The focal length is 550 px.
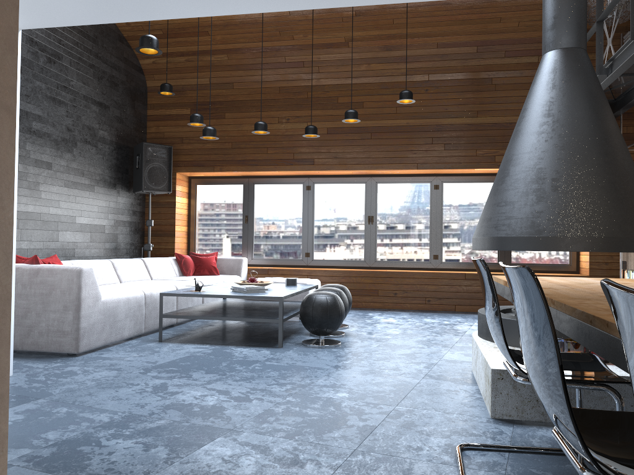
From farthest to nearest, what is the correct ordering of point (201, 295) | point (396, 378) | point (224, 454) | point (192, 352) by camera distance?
point (201, 295) > point (192, 352) > point (396, 378) > point (224, 454)

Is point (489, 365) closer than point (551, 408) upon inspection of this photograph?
No

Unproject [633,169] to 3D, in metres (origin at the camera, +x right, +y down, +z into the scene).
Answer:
(1.98, -0.42, 3.43)

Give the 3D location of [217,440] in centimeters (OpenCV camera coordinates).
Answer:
(-44, 90, 240)

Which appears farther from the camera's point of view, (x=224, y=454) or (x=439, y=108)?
(x=439, y=108)

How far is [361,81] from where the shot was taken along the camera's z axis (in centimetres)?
783

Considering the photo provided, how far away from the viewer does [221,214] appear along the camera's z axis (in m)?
8.68

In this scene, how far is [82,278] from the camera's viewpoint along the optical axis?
4.16 m

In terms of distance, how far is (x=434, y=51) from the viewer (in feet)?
24.4

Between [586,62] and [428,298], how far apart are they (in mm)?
4457

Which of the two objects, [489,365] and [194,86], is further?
[194,86]

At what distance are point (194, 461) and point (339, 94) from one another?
6.48 meters

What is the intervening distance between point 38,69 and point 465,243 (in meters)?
5.91

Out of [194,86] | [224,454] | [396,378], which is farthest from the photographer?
[194,86]

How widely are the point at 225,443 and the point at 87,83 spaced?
595cm

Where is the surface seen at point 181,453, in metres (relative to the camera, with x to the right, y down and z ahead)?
(-0.56, 0.89, 2.25)

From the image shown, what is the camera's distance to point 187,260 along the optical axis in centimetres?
747

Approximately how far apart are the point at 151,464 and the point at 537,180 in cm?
269

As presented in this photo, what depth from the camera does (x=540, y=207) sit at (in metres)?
3.34

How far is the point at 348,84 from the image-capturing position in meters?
7.86

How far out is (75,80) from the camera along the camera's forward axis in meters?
6.71

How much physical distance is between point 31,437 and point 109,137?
574 cm

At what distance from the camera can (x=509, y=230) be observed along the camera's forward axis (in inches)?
135
